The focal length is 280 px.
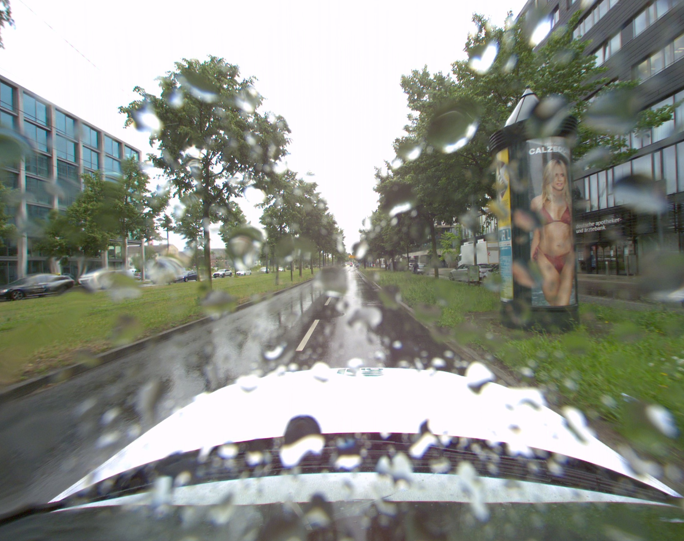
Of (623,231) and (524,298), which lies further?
(623,231)

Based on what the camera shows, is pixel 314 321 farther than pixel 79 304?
No

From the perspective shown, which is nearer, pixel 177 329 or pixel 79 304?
pixel 177 329

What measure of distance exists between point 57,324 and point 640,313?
14.7 meters

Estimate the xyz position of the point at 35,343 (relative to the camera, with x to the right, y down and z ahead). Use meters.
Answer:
(-6.01, 1.41, 5.94)

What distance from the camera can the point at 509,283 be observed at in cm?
609

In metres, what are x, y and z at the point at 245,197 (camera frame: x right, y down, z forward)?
(-4.50, -3.41, 13.34)

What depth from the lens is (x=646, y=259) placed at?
1796cm

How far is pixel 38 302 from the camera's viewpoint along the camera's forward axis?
15.7m

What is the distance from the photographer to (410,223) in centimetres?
2013

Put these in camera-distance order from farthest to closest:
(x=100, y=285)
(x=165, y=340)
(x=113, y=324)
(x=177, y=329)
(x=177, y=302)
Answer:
(x=100, y=285) → (x=177, y=302) → (x=113, y=324) → (x=177, y=329) → (x=165, y=340)

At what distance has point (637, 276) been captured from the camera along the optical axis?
1749cm

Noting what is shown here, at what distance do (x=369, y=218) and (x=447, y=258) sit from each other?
26620 millimetres

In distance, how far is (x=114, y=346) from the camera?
5387 millimetres

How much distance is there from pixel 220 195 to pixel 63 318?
21.9 feet

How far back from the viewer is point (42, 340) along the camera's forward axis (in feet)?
21.2

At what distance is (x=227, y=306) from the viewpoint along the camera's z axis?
10018 millimetres

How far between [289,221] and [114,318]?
12.3m

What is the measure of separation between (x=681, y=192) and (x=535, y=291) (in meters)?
19.2

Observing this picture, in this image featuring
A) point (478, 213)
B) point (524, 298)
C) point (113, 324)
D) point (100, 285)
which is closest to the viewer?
point (524, 298)

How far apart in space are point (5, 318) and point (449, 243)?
5974cm

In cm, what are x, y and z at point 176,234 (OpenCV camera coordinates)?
(-1735, -381, 3057)

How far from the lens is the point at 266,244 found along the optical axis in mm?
59992
